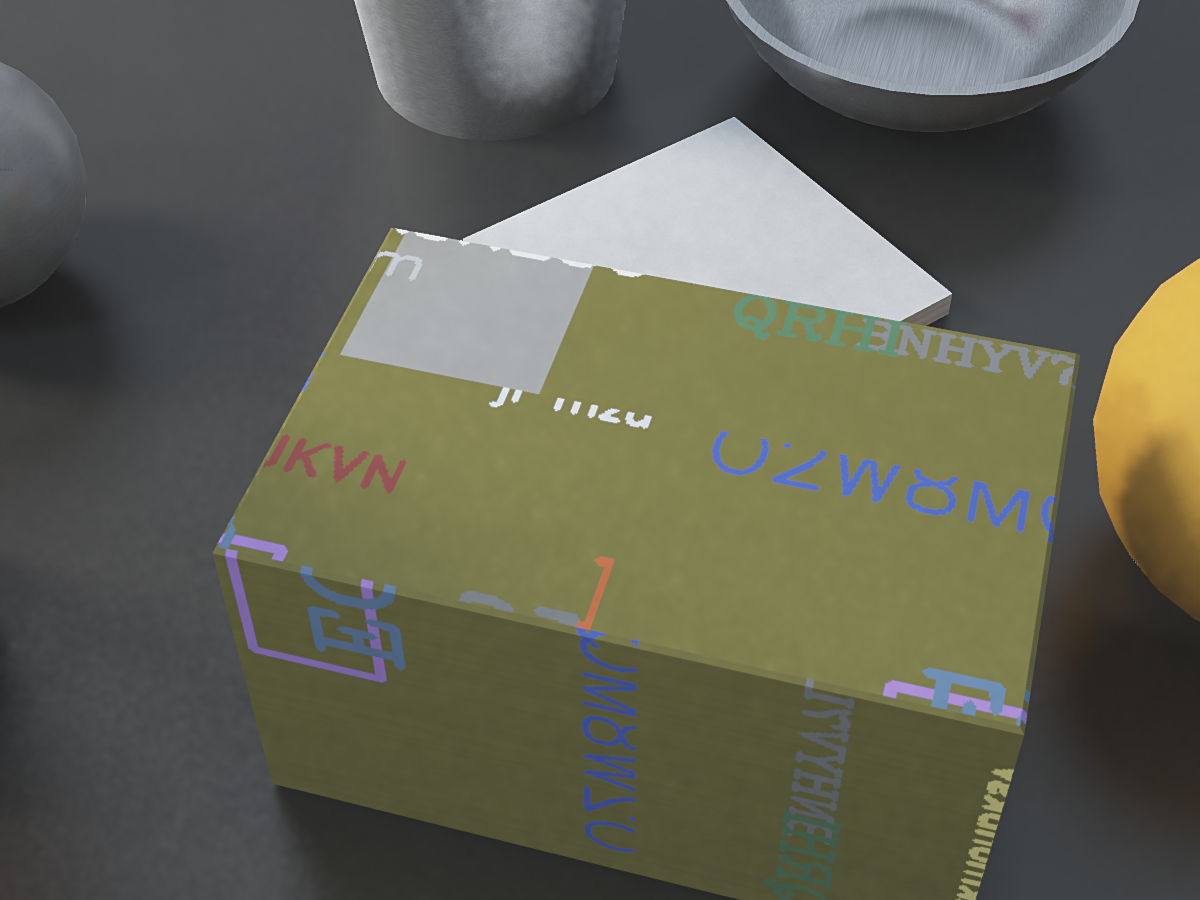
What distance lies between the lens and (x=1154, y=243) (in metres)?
0.418

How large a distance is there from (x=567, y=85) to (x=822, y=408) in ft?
0.570

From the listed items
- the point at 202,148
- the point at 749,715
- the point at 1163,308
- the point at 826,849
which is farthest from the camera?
the point at 202,148

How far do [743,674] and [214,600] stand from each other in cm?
13.2

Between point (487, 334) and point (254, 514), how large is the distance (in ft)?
0.171

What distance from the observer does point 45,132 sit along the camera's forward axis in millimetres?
379

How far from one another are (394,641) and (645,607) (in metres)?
0.040

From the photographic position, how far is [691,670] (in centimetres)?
26.1

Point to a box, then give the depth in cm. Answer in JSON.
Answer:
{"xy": [655, 573], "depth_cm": 26.9}

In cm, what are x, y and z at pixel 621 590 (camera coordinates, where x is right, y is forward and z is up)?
(0.3, 26.7, -2.1)

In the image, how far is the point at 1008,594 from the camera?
266mm

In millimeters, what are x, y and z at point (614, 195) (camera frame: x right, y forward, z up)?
(3, 421, 59)

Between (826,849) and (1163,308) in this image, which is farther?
(1163,308)

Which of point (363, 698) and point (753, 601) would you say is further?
point (363, 698)

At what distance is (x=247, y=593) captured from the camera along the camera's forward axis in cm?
27.8

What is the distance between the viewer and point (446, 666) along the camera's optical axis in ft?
0.912

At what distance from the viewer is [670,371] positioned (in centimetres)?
29.8

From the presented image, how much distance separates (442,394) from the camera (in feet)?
0.966
